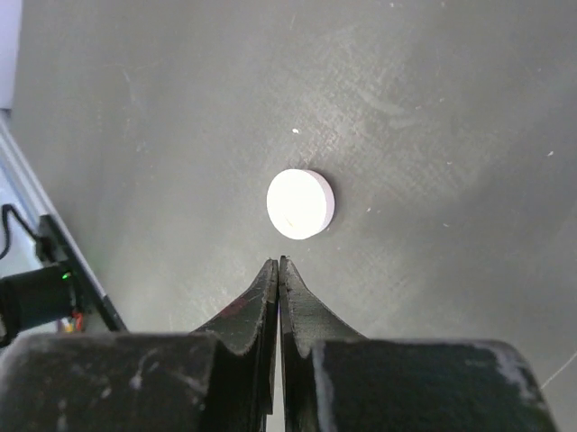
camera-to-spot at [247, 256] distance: 10 in
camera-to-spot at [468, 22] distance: 6 in
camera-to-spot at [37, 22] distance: 15 in
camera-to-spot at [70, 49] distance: 14 in
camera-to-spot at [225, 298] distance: 10 in
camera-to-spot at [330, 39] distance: 7 in
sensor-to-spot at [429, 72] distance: 6 in
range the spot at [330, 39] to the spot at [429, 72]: 2 in
